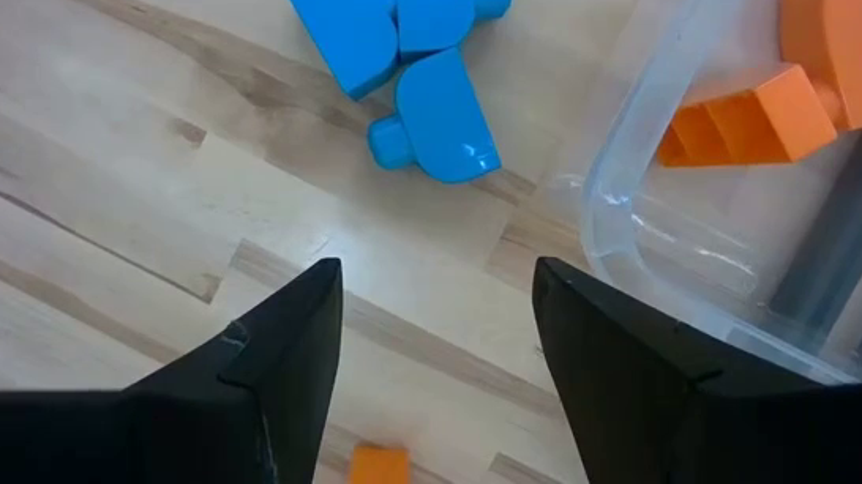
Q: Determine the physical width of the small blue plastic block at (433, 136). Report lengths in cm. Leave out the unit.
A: 5.7
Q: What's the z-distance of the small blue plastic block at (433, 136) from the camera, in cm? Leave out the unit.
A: 25.3
